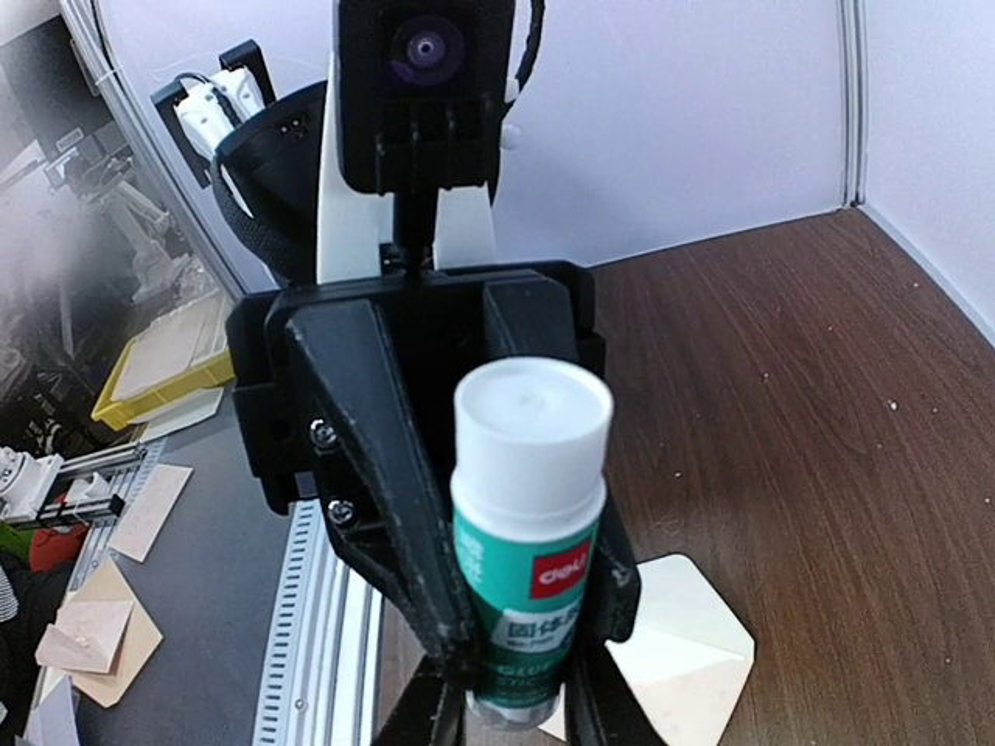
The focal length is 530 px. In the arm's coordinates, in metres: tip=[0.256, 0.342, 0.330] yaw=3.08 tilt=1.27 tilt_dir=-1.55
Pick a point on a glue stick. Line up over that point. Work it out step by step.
Glue stick: at (534, 415)
Going straight down, the gripper lands at: (513, 652)
Offset right in the picture ≈ 0.017 m
Offset up in the picture ≈ 0.009 m
Picture right, in the arm's axes = (cos(yaw), sin(yaw)) = (cos(3.08), sin(3.08)) = (-0.998, 0.062)
Picture up, in the arm's axes = (-sin(yaw), cos(yaw)) = (-0.062, -0.998)
Move = offset right × picture right + offset up × picture up = 0.017 × (-0.998, 0.062) + 0.009 × (-0.062, -0.998) = (-0.018, -0.008) m
Target = tip + move = (0.256, 0.342) + (-0.018, -0.008) = (0.238, 0.334) m
Length of the move = √((-0.018)² + (-0.008)²) = 0.01970 m
Lined up to begin with (within 0.02 m)? 0.01970 < 0.02, so yes
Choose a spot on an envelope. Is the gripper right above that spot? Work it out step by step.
Envelope: at (686, 661)
Going straight down, the gripper lands at: (513, 652)
Offset right in the picture ≈ 0.048 m
Offset up in the picture ≈ 0.075 m
Picture right, in the arm's axes = (cos(yaw), sin(yaw)) = (cos(3.08), sin(3.08)) = (-0.998, 0.062)
Picture up, in the arm's axes = (-sin(yaw), cos(yaw)) = (-0.062, -0.998)
Move = offset right × picture right + offset up × picture up = 0.048 × (-0.998, 0.062) + 0.075 × (-0.062, -0.998) = (-0.053, -0.072) m
Target = tip + move = (0.256, 0.342) + (-0.053, -0.072) = (0.203, 0.270) m
Length of the move = √((-0.053)² + (-0.072)²) = 0.089 m
Lined up (within 0.02 m)? 0.089 ≥ 0.02, so no
